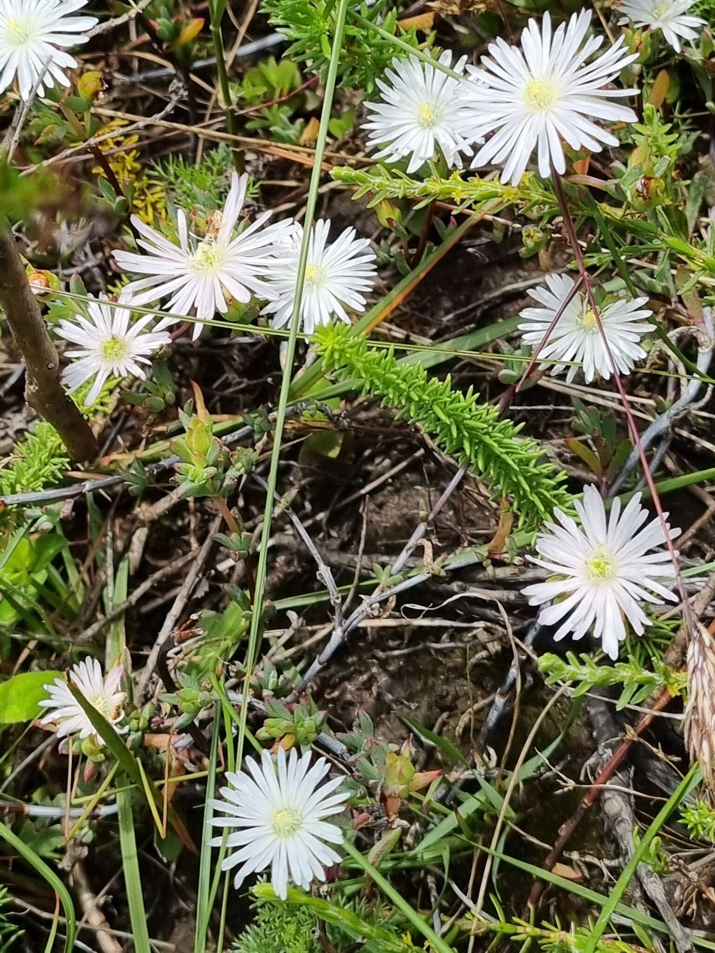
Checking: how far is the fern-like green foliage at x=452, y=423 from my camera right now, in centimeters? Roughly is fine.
25cm.
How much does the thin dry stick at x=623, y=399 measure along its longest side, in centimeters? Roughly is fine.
10cm.
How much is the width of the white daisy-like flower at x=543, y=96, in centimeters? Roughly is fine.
4cm.
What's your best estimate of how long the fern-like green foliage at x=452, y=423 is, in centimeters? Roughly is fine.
6cm.
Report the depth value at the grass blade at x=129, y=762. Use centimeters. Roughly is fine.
27cm.
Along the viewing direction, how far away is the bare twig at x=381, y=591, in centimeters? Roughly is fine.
28cm.
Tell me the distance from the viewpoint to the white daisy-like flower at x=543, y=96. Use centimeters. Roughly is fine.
25cm.
